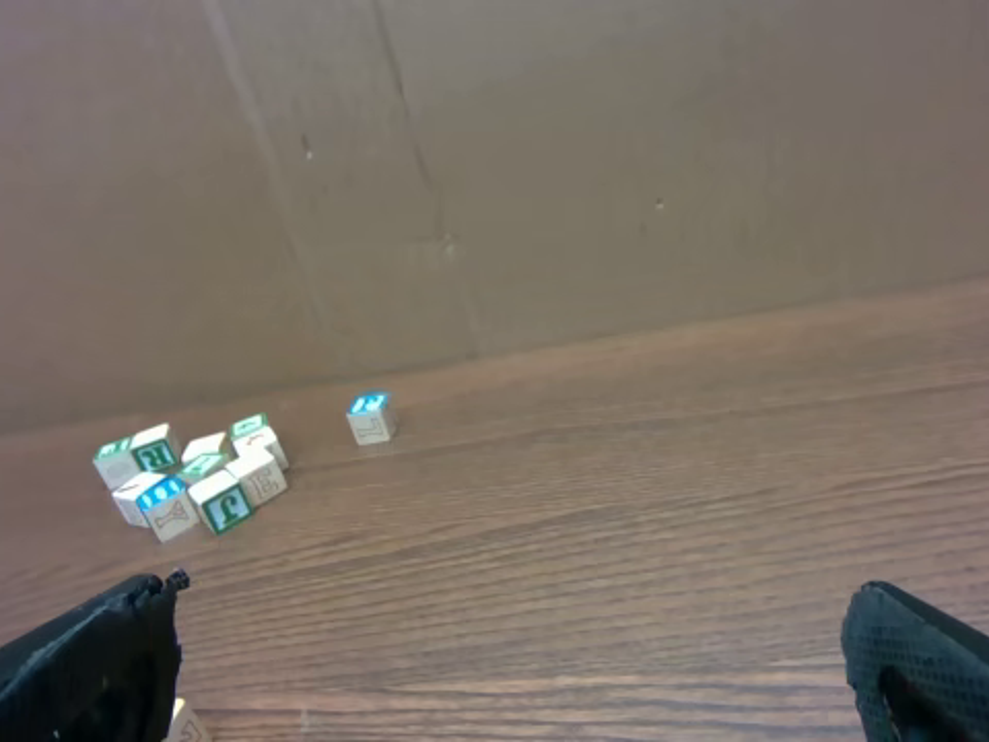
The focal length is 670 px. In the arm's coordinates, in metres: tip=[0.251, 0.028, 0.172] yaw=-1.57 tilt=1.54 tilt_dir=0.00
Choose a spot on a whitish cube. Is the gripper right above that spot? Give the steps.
Whitish cube: at (254, 466)
Going straight down, the gripper lands: below the picture
Offset right in the picture ≈ -0.244 m
Offset up in the picture ≈ 0.341 m
Picture right, in the arm's axes = (cos(yaw), sin(yaw)) = (cos(-1.57), sin(-1.57)) = (0.001, -1.000)
Picture up, in the arm's axes = (-sin(yaw), cos(yaw)) = (1.000, 0.001)
Move = offset right × picture right + offset up × picture up = -0.244 × (0.001, -1.000) + 0.341 × (1.000, 0.001) = (0.341, 0.244) m
Target = tip + move = (0.251, 0.028) + (0.341, 0.244) = (0.592, 0.272) m
Distance to move = √(0.341² + 0.244²) = 0.419 m
Lined up (within 0.02 m)? 0.419 ≥ 0.02, so no
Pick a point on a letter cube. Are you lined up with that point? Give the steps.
Letter cube: at (223, 503)
Going straight down, the gripper lands: below the picture
Offset right in the picture ≈ -0.265 m
Offset up in the picture ≈ 0.317 m
Picture right, in the arm's axes = (cos(yaw), sin(yaw)) = (cos(-1.57), sin(-1.57)) = (0.001, -1.000)
Picture up, in the arm's axes = (-sin(yaw), cos(yaw)) = (1.000, 0.001)
Move = offset right × picture right + offset up × picture up = -0.265 × (0.001, -1.000) + 0.317 × (1.000, 0.001) = (0.317, 0.265) m
Target = tip + move = (0.251, 0.028) + (0.317, 0.265) = (0.568, 0.293) m
Distance to move = √(0.317² + 0.265²) = 0.413 m
Lined up (within 0.02 m)? 0.413 ≥ 0.02, so no
